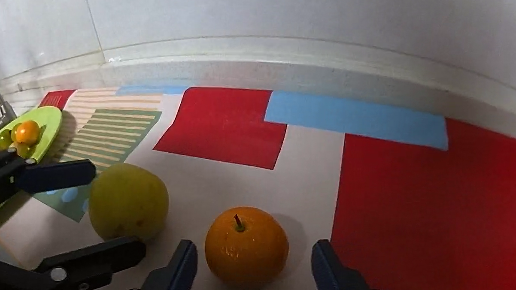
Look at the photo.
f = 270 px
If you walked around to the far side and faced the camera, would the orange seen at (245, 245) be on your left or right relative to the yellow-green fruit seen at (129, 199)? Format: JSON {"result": "left"}
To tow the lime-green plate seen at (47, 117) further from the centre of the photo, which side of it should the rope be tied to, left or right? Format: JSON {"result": "left"}
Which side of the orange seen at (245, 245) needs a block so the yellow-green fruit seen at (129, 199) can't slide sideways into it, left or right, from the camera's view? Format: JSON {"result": "left"}
